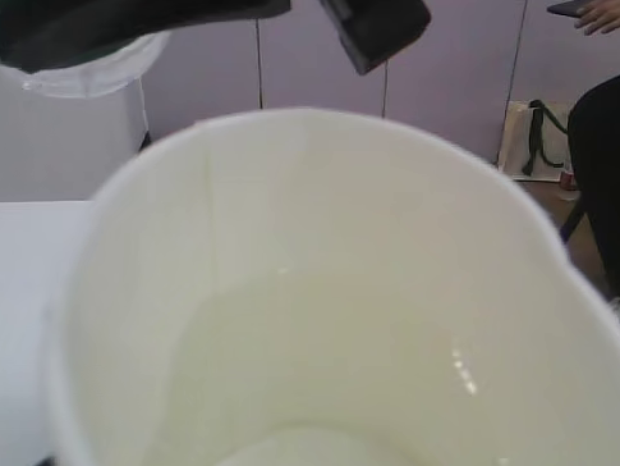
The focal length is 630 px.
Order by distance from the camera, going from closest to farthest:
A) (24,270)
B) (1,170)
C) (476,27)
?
(24,270), (1,170), (476,27)

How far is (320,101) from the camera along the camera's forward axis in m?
2.024

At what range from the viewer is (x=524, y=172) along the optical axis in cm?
205.8

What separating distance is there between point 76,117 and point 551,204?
1.361m

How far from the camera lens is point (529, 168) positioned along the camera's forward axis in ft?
6.707

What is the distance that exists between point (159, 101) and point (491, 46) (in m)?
1.050

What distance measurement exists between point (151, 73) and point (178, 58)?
0.099m

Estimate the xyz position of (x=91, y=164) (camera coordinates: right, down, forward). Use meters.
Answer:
(-0.517, -0.162, 1.490)

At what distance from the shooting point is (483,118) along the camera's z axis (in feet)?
6.775

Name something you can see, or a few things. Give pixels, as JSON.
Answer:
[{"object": "cup", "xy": [359, 332]}, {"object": "bottle", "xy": [101, 73]}]

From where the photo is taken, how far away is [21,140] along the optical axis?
1124mm

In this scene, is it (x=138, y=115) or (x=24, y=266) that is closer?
(x=24, y=266)

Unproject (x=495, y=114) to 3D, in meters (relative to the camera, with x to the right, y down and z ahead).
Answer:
(0.604, -0.385, 2.057)

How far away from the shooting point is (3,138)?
41.61 inches

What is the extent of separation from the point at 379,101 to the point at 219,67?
1.699ft

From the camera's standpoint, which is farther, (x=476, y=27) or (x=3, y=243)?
(x=476, y=27)

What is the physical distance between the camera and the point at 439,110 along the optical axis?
2.048m

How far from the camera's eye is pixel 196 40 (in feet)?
6.285
